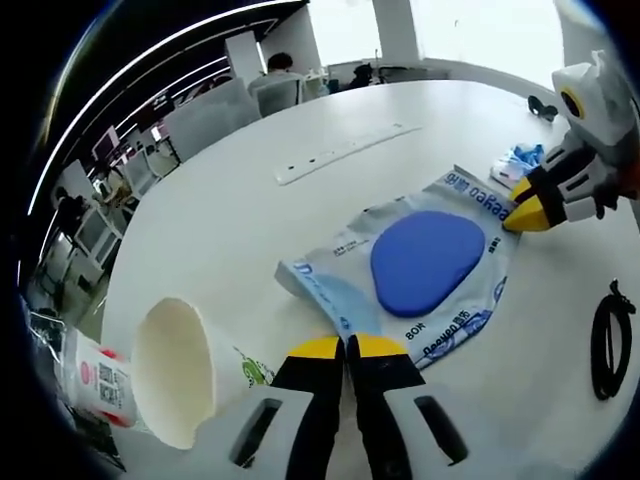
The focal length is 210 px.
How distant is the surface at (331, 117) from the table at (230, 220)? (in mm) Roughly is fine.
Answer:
384 millimetres
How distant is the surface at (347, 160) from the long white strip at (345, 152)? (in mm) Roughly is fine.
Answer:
28 millimetres
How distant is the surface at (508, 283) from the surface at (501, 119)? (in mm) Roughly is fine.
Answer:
555 millimetres
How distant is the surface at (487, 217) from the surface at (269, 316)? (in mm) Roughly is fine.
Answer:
212 millimetres
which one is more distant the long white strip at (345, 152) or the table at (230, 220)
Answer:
The long white strip
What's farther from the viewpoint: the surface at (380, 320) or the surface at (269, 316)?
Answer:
The surface at (269, 316)
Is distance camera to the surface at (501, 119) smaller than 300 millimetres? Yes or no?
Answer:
No
